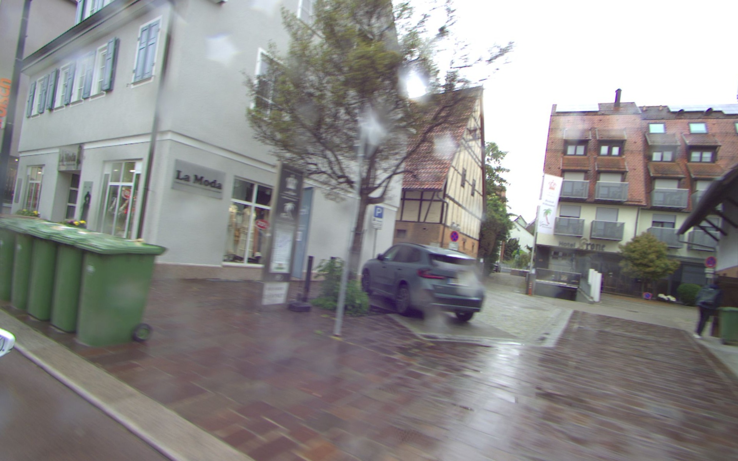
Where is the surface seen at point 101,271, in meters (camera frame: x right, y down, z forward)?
(-2.72, 0.29, 3.83)

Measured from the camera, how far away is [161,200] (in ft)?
26.4

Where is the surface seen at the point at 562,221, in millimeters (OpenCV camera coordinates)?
(14689, -1414, 29124)

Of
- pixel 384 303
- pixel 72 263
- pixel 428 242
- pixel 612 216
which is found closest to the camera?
pixel 72 263

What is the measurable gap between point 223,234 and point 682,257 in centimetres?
3247

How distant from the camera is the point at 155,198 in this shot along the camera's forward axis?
823cm

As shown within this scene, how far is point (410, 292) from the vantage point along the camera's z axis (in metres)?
8.37

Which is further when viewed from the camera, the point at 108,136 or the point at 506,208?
the point at 506,208

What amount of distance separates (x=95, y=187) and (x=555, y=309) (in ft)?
54.3

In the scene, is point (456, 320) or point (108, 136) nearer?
point (456, 320)

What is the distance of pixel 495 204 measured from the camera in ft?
96.9

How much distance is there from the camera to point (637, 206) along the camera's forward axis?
1103 inches

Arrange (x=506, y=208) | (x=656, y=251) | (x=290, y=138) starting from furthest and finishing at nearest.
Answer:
(x=506, y=208), (x=656, y=251), (x=290, y=138)

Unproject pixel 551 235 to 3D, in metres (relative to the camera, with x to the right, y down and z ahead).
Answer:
(12.79, -0.39, 26.80)

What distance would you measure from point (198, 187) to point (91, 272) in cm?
508

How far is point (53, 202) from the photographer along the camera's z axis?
12212 millimetres

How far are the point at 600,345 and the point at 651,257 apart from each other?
21.9 m

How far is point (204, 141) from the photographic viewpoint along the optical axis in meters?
8.61

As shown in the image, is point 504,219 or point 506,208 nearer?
point 504,219

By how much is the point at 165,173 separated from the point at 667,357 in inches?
453

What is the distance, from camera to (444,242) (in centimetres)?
2066

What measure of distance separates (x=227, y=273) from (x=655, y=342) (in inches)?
450

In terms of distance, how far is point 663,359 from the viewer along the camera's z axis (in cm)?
792
